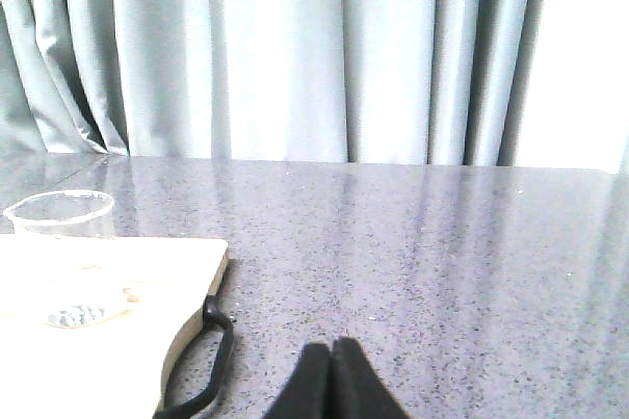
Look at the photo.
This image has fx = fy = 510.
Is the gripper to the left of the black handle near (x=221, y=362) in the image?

no

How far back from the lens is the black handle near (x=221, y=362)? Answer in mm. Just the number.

251

